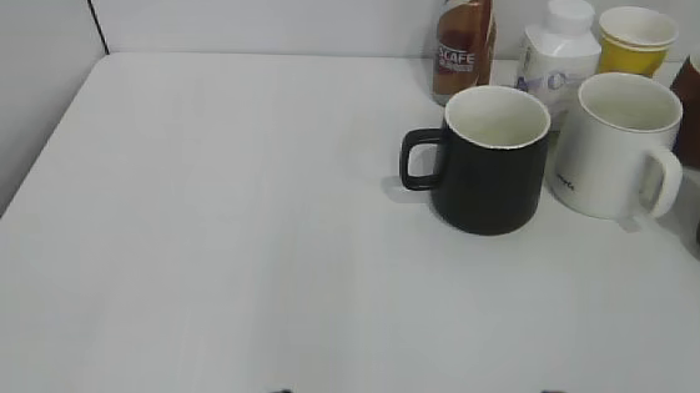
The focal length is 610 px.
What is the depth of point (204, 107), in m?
0.60
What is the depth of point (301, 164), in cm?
54.3
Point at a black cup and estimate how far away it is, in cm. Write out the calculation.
Location: (487, 180)
Edge pixels: (461, 228), (485, 86)
Span in pixels = √((485 - 461)² + (228 - 86)²) = 144 px
True span ≈ 11.4 cm
Distance = focal length × true span / span in pixels = 610 × 11.4 / 144 = 48.3 cm
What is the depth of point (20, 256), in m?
0.45
